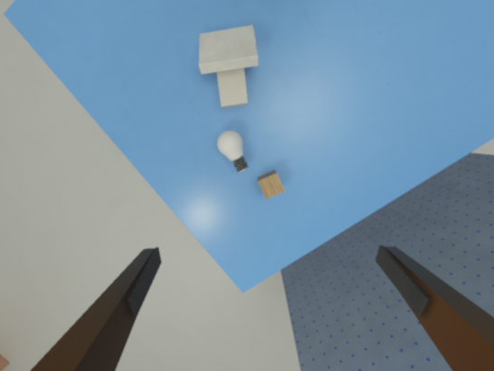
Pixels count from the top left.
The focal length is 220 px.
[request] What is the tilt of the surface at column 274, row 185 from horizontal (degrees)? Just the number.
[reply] 0
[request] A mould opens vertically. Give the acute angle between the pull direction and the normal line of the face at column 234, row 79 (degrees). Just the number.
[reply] 0
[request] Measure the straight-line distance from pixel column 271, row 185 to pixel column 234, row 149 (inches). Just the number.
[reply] 3.7
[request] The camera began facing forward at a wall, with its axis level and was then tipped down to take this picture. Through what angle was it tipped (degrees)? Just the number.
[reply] 76
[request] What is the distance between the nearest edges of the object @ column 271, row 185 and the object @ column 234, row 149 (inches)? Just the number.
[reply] 1.1
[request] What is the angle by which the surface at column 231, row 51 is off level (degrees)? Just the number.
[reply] 39
